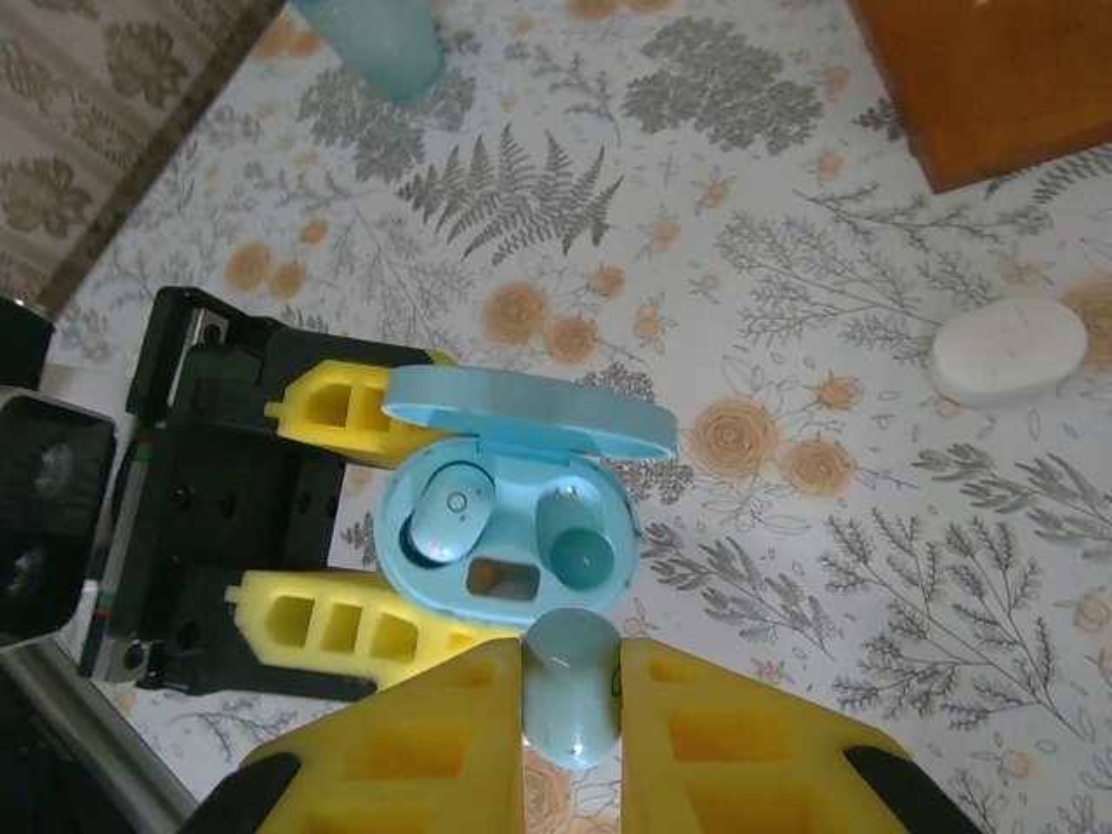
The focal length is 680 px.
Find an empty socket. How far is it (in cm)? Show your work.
Pixel: (575, 549)
Edge pixels: (559, 484), (584, 589)
Size in the image = √((584 − 559)² + (589 − 484)²) = 108 px
Real size ≈ 2.4 cm
Distance from the camera = focal length × real size / size in the image = 680 × 2.4 / 108 = 15.1 cm
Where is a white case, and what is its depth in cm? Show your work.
Pixel: (1008, 348)
Edge pixels: (991, 302), (1023, 398)
Size in the image = √((1023 − 991)² + (398 − 302)²) = 101 px
Real size ≈ 4.4 cm
Distance from the camera = focal length × real size / size in the image = 680 × 4.4 / 101 = 29.6 cm
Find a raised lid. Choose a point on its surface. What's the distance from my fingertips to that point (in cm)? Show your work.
Where the fingertips would meet: pixel (569, 674), depth ≈ 9.3 cm
Raised lid: pixel (530, 410), depth ≈ 11.9 cm
Forward = object depth − fingertip depth = 11.9 − 9.3 = 2.6 cm
Right of the fingertips ≈ -0.6 cm
Down from the fingertips ≈ -3.7 cm
Total distance = √(forward² + right² + down²) = √(2.6² + (-0.6)² + (-3.7)²) = 4.6 cm
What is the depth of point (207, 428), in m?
0.160
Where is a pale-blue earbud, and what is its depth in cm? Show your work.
Pixel: (574, 675)
Edge pixels: (571, 608), (571, 768)
Size in the image = 768 − 608 = 160 px
Real size ≈ 2.1 cm
Distance from the camera = focal length × real size / size in the image = 680 × 2.1 / 160 = 8.9 cm
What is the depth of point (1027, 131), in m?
0.326
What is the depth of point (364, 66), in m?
0.452
